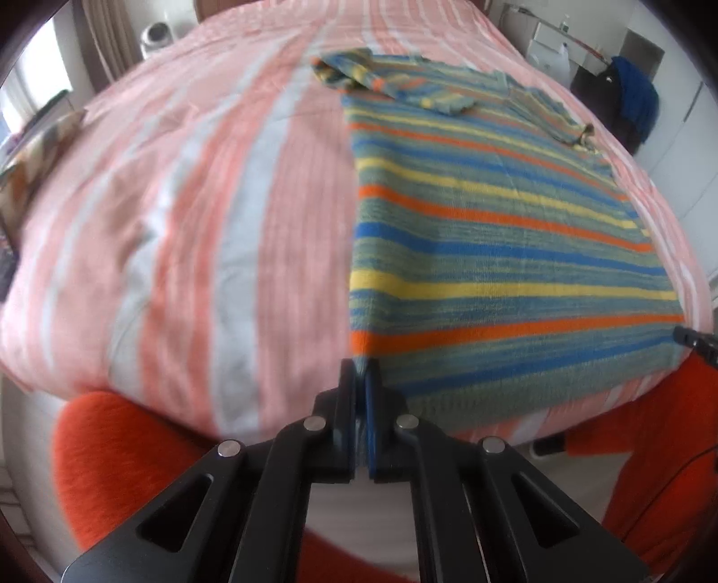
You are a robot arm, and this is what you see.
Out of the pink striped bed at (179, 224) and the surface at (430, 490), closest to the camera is the surface at (430, 490).
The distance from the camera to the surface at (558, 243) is 183 millimetres.
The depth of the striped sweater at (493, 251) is 176 millimetres.
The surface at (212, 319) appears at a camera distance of 150 millimetres.
